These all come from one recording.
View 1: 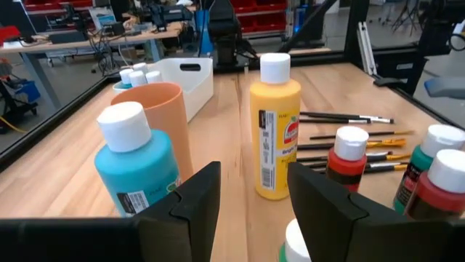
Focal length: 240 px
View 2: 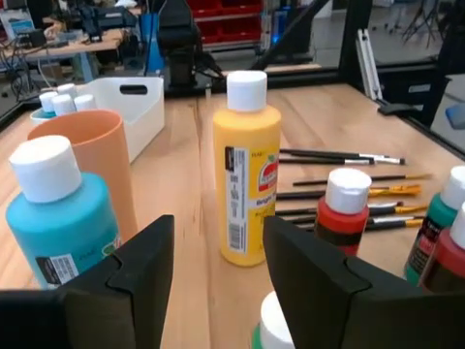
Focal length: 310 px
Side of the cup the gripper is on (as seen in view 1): right
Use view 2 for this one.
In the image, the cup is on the left.
